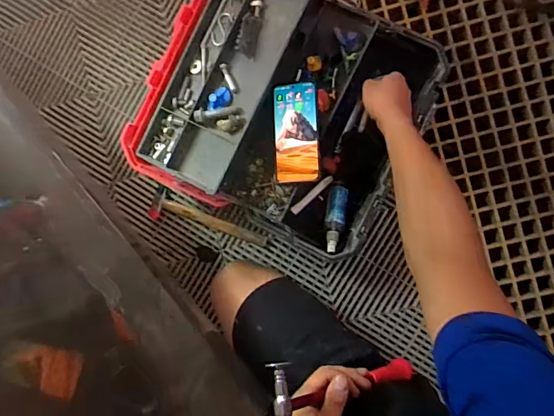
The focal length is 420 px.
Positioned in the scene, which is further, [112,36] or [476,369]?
[112,36]

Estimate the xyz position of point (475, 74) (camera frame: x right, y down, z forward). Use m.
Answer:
(0.396, -0.267, 0.817)

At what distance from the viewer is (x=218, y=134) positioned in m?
0.67

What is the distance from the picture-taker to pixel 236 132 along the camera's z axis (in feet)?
2.19

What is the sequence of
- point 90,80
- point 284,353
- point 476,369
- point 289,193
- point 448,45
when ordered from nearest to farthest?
point 476,369 < point 284,353 < point 289,193 < point 448,45 < point 90,80

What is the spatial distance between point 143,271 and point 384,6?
2.306 feet

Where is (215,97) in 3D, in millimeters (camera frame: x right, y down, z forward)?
(-95, -173, 657)

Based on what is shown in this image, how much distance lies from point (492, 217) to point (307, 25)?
1.714 feet

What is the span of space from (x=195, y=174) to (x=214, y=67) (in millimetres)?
176

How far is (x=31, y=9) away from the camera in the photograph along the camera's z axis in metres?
0.94

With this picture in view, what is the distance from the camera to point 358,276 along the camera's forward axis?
0.84 meters

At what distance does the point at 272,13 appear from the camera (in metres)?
0.67

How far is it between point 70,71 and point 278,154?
55.5 cm

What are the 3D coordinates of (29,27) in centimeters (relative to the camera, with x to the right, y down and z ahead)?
(-54.6, -40.0, 94.3)

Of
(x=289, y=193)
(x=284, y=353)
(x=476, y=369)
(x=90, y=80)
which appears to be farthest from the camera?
(x=90, y=80)

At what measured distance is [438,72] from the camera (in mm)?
692

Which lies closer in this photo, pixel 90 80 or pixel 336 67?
pixel 336 67

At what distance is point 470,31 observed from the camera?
815 mm

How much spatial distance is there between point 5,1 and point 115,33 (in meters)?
0.28

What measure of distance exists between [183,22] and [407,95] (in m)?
0.39

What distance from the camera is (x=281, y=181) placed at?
2.238 ft

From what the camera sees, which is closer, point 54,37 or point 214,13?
point 214,13

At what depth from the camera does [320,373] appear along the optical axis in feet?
1.67
